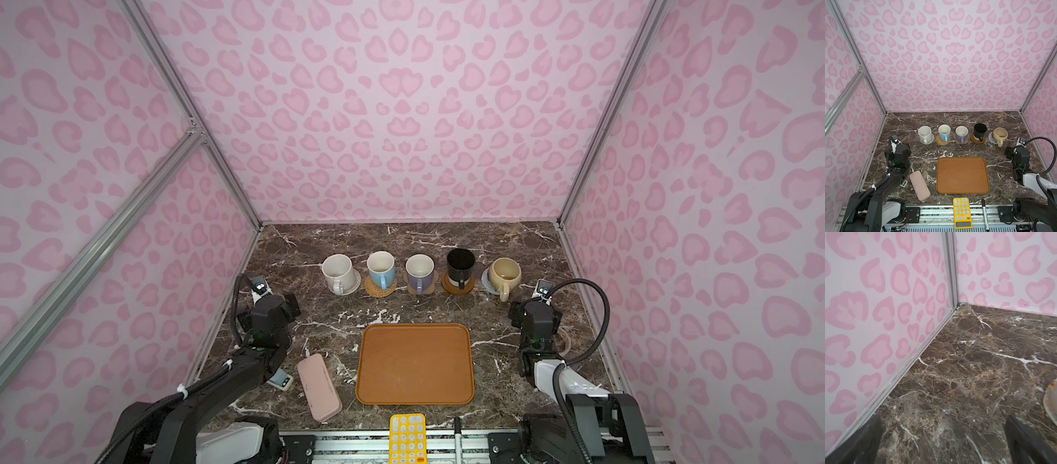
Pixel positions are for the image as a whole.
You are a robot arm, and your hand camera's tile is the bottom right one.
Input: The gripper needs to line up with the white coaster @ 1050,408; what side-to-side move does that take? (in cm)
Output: right by 19.5
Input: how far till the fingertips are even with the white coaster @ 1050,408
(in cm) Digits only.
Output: 9.7
